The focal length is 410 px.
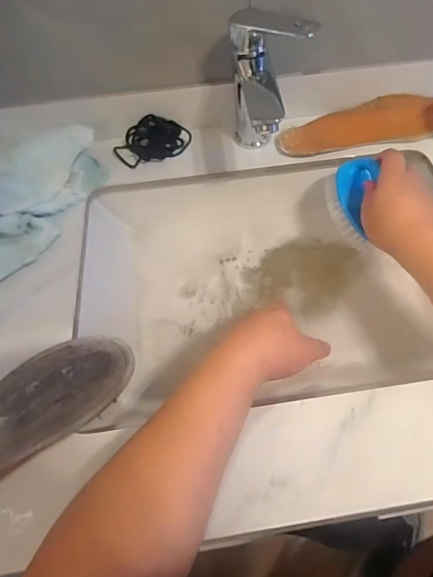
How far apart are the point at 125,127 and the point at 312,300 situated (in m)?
0.346

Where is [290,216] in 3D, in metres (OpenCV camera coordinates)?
(0.107, -0.103, 0.565)

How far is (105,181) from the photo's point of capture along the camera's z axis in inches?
20.61

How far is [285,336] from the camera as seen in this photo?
0.368m

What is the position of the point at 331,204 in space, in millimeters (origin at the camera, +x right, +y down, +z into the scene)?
(147, -106, 498)

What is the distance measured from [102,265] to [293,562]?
89.0cm

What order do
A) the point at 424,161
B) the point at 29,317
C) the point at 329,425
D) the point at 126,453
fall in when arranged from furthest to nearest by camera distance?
the point at 424,161
the point at 29,317
the point at 329,425
the point at 126,453

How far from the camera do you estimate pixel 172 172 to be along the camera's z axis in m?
0.535

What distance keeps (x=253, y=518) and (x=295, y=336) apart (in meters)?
0.150

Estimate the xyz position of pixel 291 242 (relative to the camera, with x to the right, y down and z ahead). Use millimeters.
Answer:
(109, -67, 568)

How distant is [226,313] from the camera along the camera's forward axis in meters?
0.521

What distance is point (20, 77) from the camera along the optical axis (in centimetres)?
50.1

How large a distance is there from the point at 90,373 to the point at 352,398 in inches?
9.57

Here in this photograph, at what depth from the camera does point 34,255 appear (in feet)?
1.545

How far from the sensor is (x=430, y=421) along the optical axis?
1.107ft

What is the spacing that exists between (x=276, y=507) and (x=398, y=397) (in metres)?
0.138

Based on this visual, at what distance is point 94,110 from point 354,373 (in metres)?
0.465

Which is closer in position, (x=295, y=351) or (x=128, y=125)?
(x=295, y=351)

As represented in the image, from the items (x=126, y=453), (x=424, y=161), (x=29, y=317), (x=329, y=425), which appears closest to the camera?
(x=126, y=453)

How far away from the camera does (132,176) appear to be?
531 mm

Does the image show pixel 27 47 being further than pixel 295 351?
Yes

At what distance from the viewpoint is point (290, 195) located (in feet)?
1.836
